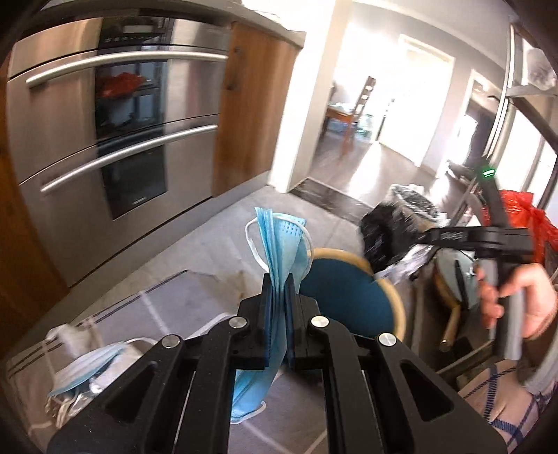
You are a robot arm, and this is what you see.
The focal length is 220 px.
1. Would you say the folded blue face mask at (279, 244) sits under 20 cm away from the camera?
Yep.
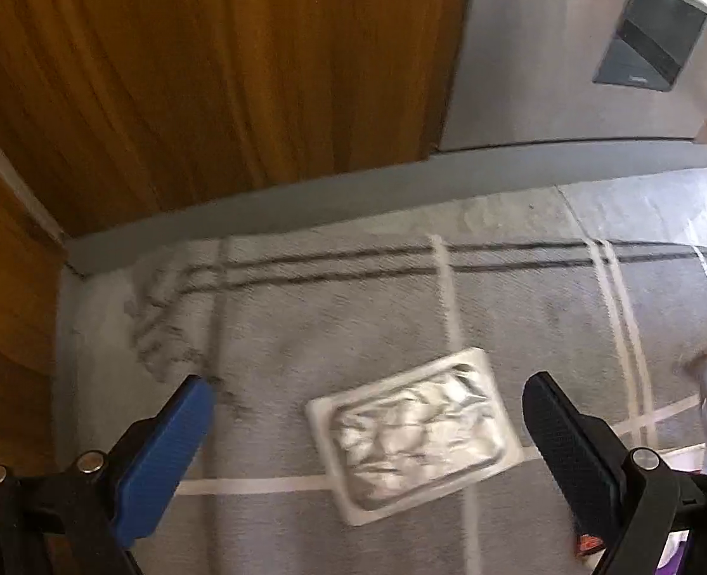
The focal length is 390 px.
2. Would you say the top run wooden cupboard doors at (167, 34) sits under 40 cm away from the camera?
Yep.
